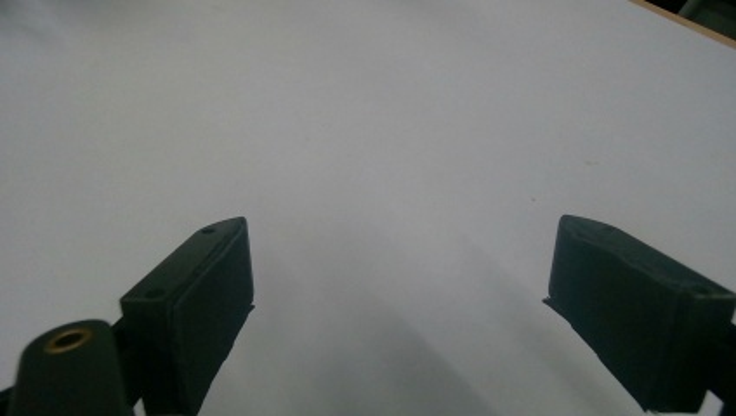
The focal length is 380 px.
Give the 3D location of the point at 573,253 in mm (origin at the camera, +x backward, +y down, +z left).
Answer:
(-85, 11, -47)

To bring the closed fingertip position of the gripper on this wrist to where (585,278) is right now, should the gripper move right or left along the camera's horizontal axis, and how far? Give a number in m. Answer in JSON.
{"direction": "right", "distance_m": 0.039}

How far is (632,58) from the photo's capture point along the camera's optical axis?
0.927ft

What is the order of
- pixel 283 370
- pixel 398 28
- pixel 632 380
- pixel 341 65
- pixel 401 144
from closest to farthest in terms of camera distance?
1. pixel 632 380
2. pixel 283 370
3. pixel 401 144
4. pixel 341 65
5. pixel 398 28

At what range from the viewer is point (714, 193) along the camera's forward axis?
7.81 inches

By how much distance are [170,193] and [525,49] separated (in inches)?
9.81

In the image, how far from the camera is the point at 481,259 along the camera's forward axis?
0.153 m

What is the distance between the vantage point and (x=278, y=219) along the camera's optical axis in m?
0.152

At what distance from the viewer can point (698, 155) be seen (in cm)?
21.7

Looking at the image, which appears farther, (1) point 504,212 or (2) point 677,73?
(2) point 677,73

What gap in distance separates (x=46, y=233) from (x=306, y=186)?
96 mm

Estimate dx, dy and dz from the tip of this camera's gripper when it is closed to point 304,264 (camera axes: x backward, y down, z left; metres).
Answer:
(-0.029, 0.015, 0.032)

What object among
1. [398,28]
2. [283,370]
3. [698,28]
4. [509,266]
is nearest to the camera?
[283,370]

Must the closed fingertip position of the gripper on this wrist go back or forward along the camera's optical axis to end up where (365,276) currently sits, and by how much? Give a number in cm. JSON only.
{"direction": "forward", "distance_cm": 2.9}

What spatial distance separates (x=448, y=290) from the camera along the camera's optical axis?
14.2 cm

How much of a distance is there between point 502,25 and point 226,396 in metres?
0.303

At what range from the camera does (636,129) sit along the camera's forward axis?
22.5 cm

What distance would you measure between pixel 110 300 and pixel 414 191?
0.122 metres

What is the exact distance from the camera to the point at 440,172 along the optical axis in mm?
180

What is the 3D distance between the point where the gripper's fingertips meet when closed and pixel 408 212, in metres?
0.051

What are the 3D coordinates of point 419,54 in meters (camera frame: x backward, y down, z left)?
(-0.245, -0.100, -0.034)

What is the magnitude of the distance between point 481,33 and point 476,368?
240 mm

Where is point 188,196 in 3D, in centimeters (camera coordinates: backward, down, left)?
(-15.2, -0.4, 7.3)

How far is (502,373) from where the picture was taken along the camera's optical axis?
126 millimetres

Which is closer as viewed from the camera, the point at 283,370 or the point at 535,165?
the point at 283,370

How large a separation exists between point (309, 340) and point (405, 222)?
0.062 m

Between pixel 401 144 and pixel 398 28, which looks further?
pixel 398 28
